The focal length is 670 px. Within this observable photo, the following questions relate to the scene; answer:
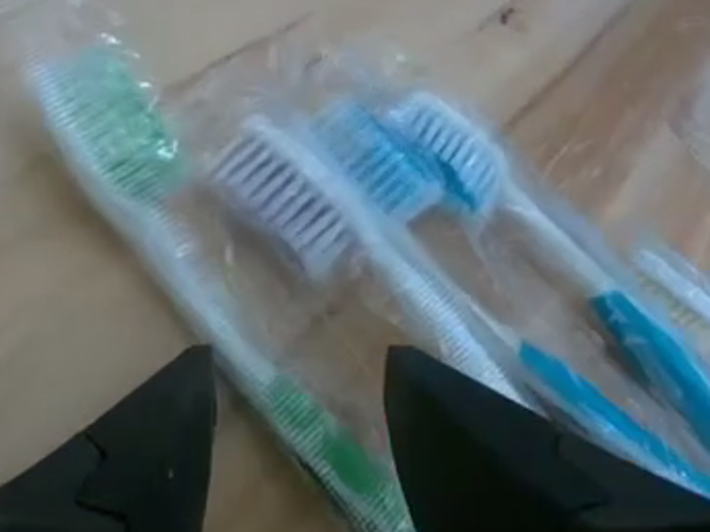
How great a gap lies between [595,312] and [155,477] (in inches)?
4.52

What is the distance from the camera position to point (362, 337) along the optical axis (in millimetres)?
119

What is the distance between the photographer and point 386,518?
10.5 centimetres

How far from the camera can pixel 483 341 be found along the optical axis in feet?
0.425

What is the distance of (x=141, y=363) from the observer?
0.096 metres

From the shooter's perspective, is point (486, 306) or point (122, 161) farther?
point (486, 306)

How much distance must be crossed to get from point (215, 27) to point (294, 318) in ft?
0.196

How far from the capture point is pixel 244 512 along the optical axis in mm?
96

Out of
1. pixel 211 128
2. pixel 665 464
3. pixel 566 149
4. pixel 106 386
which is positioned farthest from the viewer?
pixel 566 149

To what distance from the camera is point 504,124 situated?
0.163 m

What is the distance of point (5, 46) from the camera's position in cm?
10.1

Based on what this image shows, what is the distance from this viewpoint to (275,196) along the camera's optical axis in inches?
4.30

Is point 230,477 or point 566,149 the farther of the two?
point 566,149

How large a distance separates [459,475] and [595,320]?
0.080 m

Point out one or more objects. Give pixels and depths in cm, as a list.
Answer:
- green-bristled wrapped toothbrush (174, 271): 10.3 cm

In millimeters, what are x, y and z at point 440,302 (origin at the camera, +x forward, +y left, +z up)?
(125, -15, -6)

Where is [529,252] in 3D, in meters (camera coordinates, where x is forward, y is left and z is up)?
(0.148, -0.036, 0.003)
